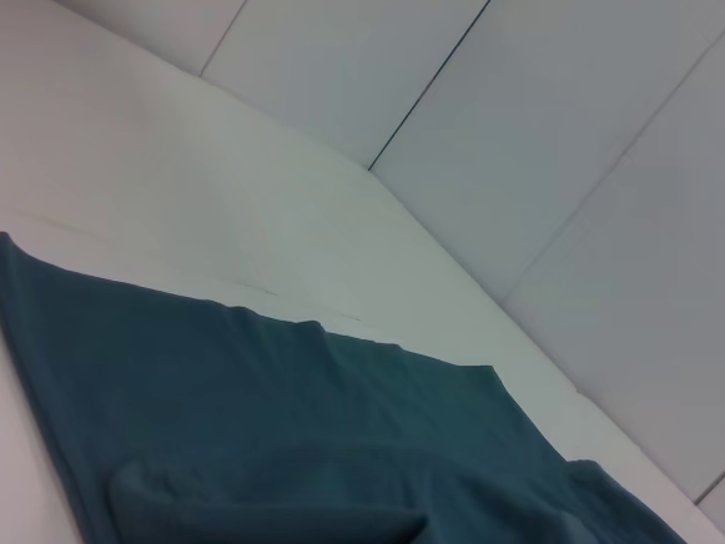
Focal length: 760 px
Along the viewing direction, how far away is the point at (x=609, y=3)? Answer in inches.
46.2

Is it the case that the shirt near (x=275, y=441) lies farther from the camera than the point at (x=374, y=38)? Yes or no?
no

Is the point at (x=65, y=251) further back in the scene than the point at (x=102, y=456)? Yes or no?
yes

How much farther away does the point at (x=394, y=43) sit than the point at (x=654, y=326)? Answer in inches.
10.4

